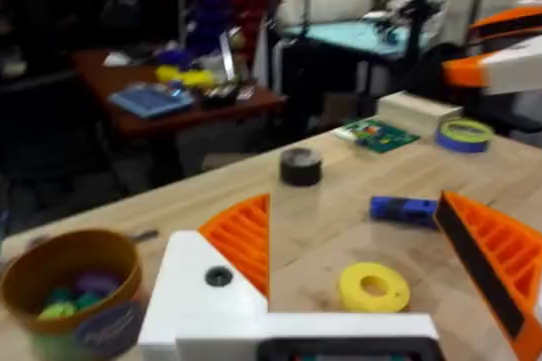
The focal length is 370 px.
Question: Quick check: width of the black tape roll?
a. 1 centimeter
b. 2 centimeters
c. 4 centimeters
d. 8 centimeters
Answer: d

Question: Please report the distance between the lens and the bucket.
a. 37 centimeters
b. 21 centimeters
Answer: a

